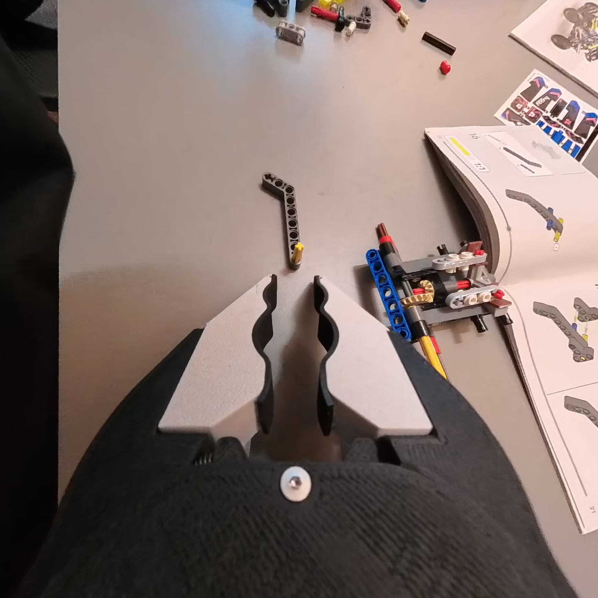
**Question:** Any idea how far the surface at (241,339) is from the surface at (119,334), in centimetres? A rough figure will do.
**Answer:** 9 centimetres

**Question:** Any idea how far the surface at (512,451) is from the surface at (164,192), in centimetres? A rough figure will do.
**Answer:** 25 centimetres

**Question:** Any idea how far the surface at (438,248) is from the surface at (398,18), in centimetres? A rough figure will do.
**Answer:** 23 centimetres

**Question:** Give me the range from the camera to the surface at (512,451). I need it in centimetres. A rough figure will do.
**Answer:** 14 centimetres

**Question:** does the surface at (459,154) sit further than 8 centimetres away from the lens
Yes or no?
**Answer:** yes

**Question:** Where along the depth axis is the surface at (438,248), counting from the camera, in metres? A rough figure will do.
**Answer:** 0.17 metres

